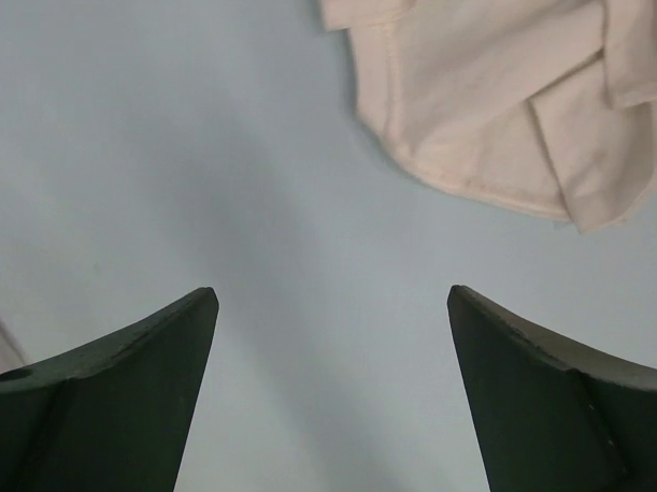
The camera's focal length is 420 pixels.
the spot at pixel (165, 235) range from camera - 31 centimetres.
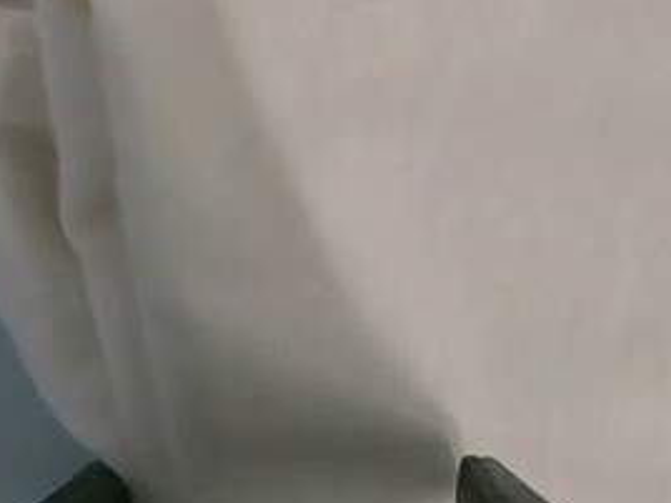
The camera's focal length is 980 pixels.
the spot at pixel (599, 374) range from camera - 16 centimetres.
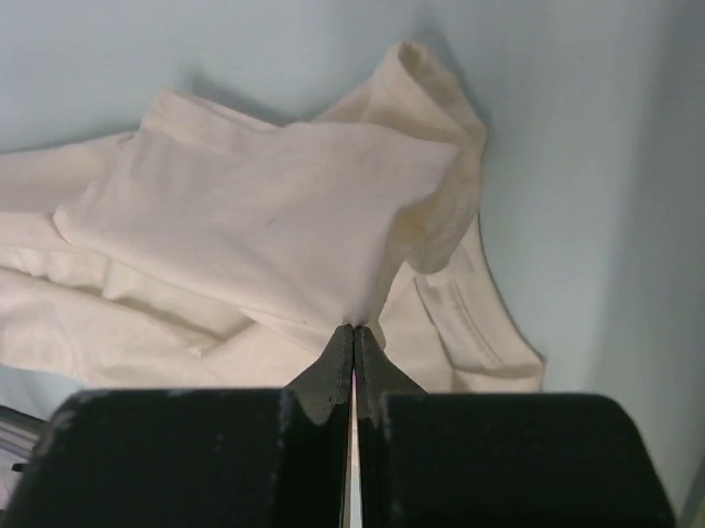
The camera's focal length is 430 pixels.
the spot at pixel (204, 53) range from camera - 26 centimetres.
